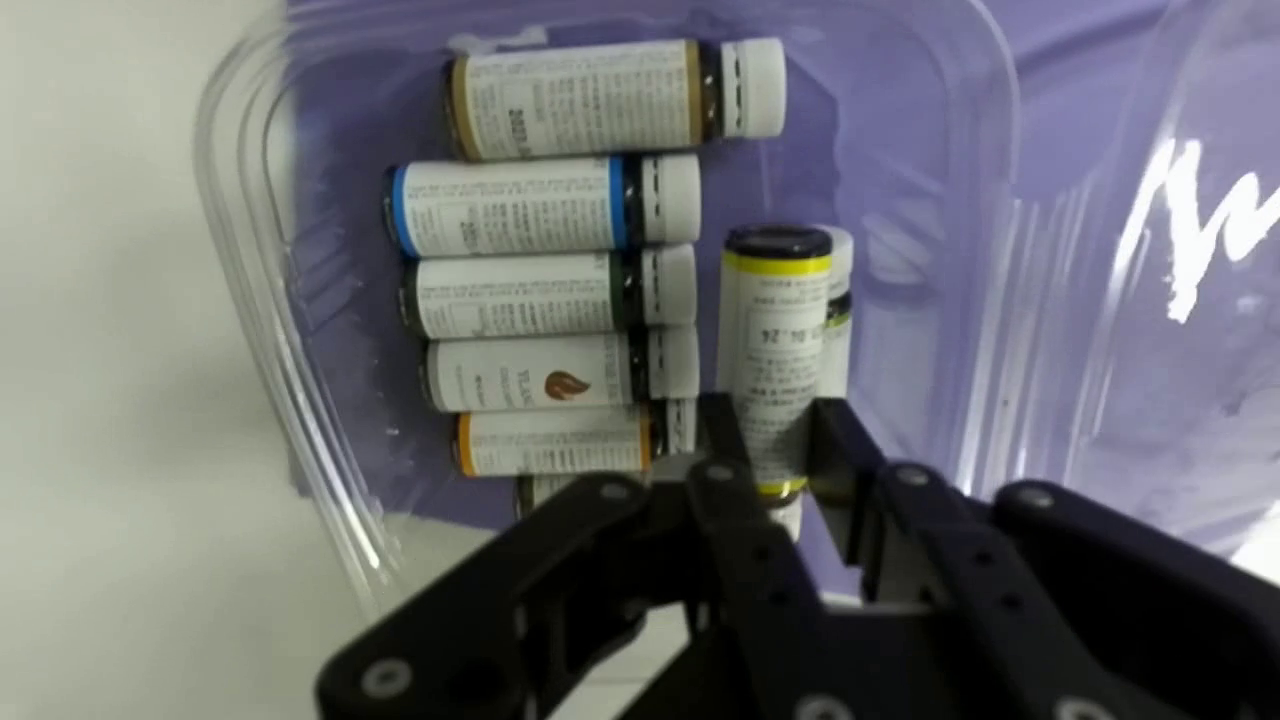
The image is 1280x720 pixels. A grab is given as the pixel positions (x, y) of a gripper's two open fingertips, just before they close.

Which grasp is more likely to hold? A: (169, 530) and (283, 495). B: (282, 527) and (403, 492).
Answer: B

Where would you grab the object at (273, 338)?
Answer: [[271, 500], [416, 504]]

